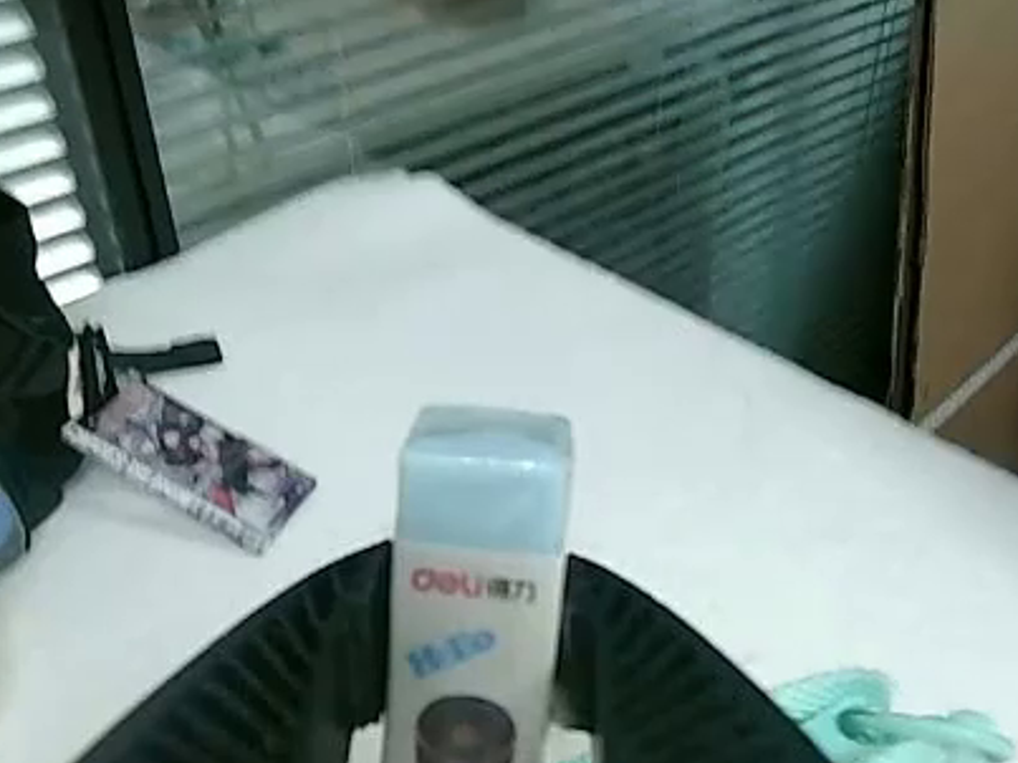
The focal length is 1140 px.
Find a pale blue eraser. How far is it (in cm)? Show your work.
Pixel: (476, 592)
Edges: (388, 699), (547, 711)
Apparent size = √((547 - 388)² + (711 - 699)²) = 159 px
Physical size ≈ 1.8 cm
Distance = focal length · physical size / apparent size = 1140 · 1.8 / 159 = 12.9 cm
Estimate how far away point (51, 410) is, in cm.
50.9
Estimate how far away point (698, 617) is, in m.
0.485
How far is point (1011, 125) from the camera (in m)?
1.169
